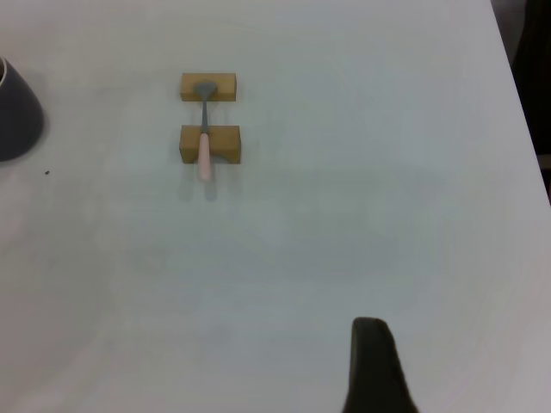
### Tell me the distance between the camera and the pink spoon located at (x=204, y=145). No need to be exact. Don't use digits.
Fifty-three centimetres.

### Is it the case that point (x=266, y=95) lies farther from the camera than point (x=318, y=381)? Yes or no?
Yes.

### What is the depth value of point (x=528, y=231)? No need to be exact. Don't use digits.
Fifty-two centimetres.

### distance point (x=444, y=270) and the pink spoon located at (x=204, y=145)
No need to be exact. Don't use digits.
Twenty-six centimetres.

### Is point (x=318, y=33) farther from the camera than point (x=444, y=270)? Yes or no?
Yes.

### what depth is point (x=444, y=186) at
No need to be exact. Don't use digits.
Fifty-four centimetres.

### Does point (x=81, y=120) fall at a range of less than 70 centimetres from the camera? Yes or no?
Yes.

### Point (x=81, y=120) and point (x=266, y=95): distance? No need to be exact. Don't use digits.
Twenty-one centimetres.

